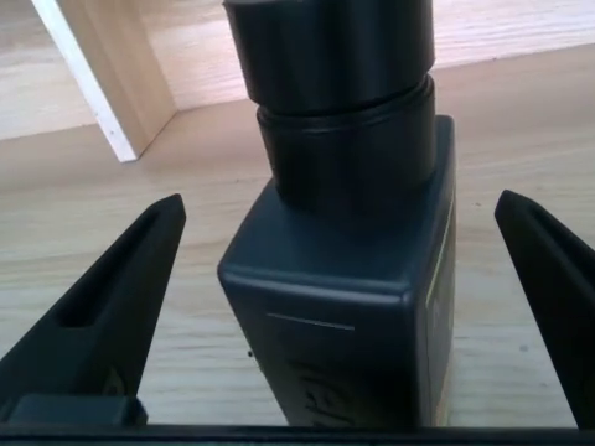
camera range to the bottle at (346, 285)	0.065 meters
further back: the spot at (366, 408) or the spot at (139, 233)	The spot at (139, 233)
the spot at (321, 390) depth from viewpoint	0.086 meters
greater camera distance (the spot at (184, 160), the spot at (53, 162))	The spot at (53, 162)
